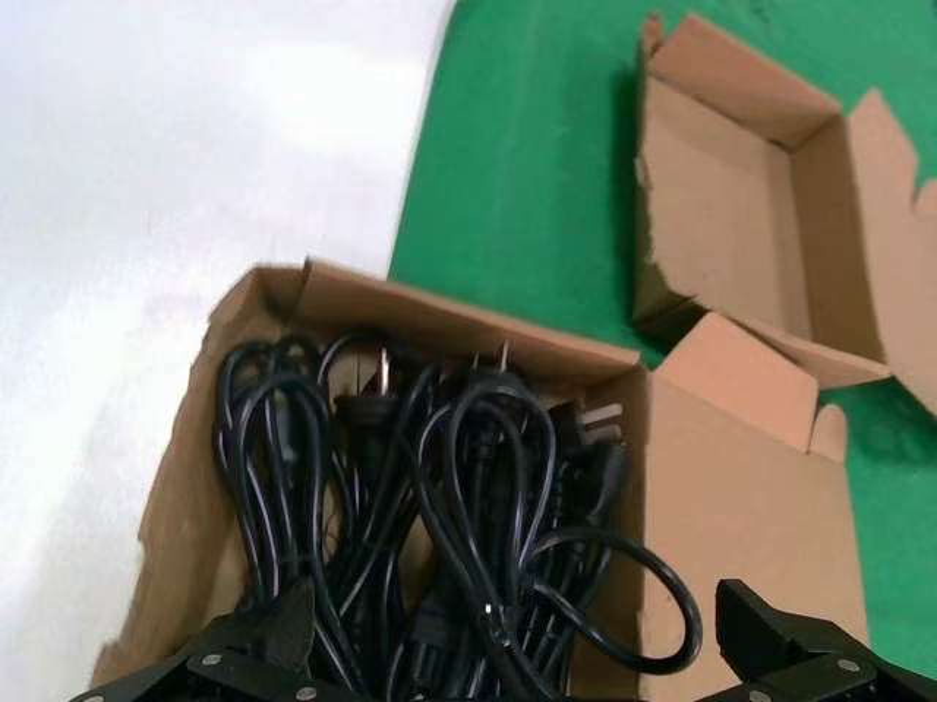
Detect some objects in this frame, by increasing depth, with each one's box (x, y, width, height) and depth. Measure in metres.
1. black power cable: [214, 331, 487, 371], 0.225 m
2. brown cardboard box: [95, 263, 770, 436], 0.337 m
3. brown cardboard box: [634, 15, 303, 396], 0.491 m

